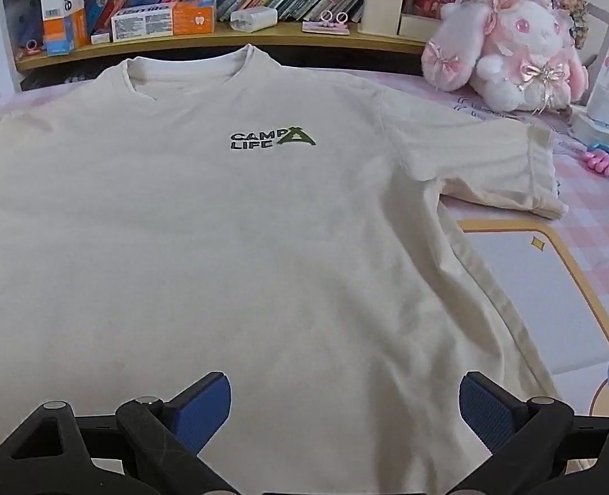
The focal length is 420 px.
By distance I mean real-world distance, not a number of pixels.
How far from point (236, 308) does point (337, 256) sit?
7.7 centimetres

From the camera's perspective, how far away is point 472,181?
0.357m

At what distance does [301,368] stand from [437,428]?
0.080 m

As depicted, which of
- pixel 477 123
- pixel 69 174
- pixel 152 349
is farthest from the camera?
pixel 477 123

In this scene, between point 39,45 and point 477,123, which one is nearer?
point 477,123

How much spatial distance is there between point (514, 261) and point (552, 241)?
0.180 feet

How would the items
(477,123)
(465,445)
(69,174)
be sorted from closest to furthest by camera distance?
(465,445)
(69,174)
(477,123)

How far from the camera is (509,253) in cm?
29.9

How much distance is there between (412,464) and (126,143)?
36.2cm

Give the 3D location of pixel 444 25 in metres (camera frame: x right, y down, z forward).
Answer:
(0.176, -0.295, 0.478)

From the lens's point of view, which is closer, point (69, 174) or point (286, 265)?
point (286, 265)

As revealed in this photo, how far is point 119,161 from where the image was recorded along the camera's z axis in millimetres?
354

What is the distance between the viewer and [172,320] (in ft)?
0.784

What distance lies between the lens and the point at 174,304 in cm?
24.7

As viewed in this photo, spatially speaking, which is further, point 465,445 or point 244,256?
point 244,256

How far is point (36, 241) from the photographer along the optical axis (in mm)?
279

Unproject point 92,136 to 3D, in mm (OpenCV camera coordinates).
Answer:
(-220, -116, 387)

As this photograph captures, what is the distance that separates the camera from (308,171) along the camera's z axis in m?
0.351

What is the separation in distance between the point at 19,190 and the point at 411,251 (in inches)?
13.70

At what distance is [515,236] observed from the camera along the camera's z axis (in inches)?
12.40

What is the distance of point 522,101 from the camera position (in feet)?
1.516

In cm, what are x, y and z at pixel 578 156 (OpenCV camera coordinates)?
(33.5, -12.0, 43.5)

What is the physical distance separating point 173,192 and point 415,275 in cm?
19.5
